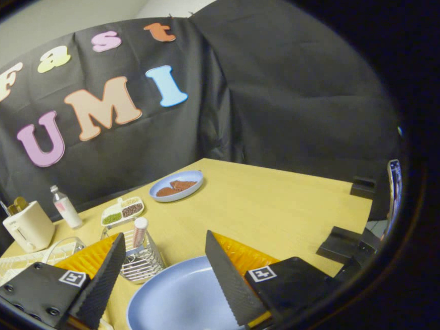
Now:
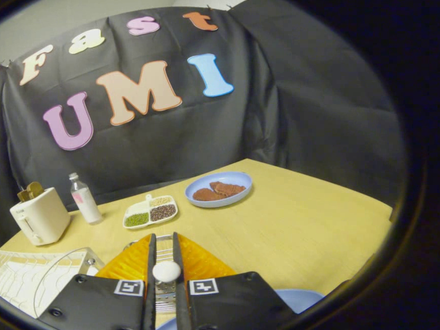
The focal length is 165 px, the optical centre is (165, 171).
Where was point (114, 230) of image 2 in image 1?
[94, 230]
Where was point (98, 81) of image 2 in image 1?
[65, 100]
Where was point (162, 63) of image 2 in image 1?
[123, 79]
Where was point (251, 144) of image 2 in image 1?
[207, 145]
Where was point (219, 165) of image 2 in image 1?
[179, 166]
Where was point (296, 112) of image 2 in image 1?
[248, 111]
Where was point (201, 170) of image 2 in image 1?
[164, 173]
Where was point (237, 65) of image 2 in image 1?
[191, 73]
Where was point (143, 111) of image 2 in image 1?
[108, 125]
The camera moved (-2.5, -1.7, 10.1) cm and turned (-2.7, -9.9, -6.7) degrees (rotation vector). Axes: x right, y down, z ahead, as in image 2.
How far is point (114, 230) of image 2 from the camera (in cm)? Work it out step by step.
Match in image 1: (94, 230)
Lens distortion: too large to triangulate
Depth ≈ 44.4 cm
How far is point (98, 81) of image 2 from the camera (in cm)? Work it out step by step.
Match in image 1: (65, 100)
Lens distortion: too large to triangulate
Depth ≈ 70.5 cm
